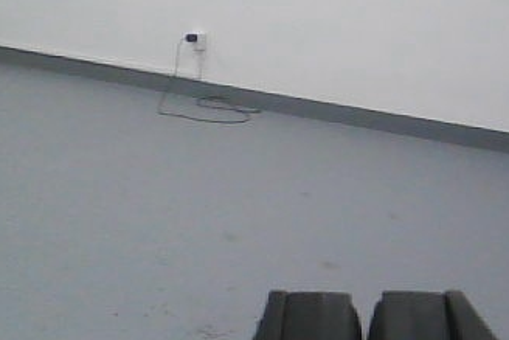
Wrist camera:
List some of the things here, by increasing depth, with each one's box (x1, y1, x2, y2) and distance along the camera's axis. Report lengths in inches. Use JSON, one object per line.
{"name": "white wall socket", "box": [186, 31, 208, 53], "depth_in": 153.6}
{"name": "black cable", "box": [157, 37, 261, 126], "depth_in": 154.1}

